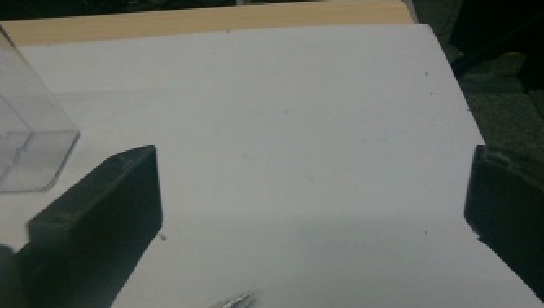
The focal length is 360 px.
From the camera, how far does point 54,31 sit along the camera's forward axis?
0.44m

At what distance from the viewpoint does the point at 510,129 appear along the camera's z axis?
994mm

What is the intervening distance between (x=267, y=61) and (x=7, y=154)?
225mm

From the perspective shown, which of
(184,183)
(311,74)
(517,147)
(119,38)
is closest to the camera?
(184,183)

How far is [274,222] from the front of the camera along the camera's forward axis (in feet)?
0.72

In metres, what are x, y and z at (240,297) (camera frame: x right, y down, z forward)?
(-0.016, 0.074, 0.185)

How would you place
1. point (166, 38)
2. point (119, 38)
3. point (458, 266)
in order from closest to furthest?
point (458, 266) → point (166, 38) → point (119, 38)

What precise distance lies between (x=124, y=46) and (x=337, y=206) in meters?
0.28

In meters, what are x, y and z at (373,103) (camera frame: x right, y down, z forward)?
(0.080, -0.040, 0.275)

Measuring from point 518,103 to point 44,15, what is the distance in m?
1.72

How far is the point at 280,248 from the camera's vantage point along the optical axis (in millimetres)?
208

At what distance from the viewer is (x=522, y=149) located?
0.95 meters

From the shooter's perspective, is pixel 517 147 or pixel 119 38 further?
pixel 517 147

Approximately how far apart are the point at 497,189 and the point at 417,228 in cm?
13.7

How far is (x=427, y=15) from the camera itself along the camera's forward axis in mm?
1421

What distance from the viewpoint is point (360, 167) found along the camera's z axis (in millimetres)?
238

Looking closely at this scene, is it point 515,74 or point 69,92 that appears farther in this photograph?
point 515,74

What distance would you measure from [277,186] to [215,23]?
0.844ft

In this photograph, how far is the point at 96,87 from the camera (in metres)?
0.32

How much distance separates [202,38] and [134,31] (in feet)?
0.39

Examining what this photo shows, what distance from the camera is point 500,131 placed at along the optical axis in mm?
993

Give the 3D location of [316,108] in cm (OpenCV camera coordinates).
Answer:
(3.5, -3.6, 27.7)

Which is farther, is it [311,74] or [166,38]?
[166,38]
